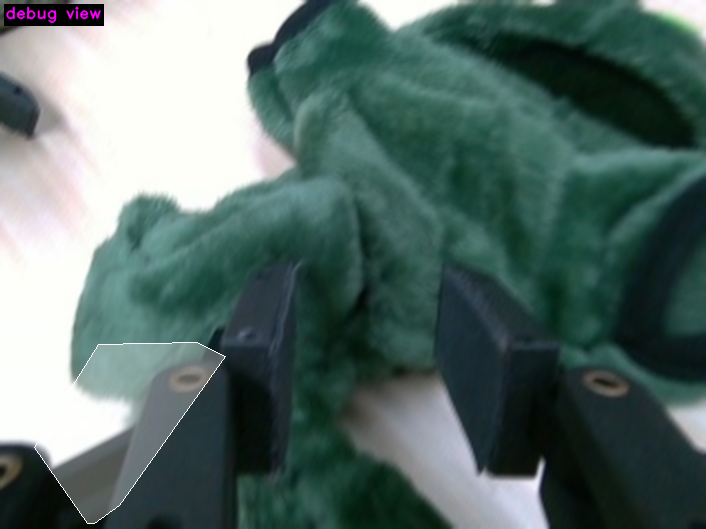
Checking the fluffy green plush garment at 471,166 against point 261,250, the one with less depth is point 261,250.
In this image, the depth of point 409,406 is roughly 6 inches.
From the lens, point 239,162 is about 8 inches away.
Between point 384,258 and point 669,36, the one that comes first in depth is point 384,258.
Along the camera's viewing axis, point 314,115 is 6 inches out.
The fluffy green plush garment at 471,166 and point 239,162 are 4 inches apart.
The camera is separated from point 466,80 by 6 inches.
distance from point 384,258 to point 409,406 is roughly 2 inches
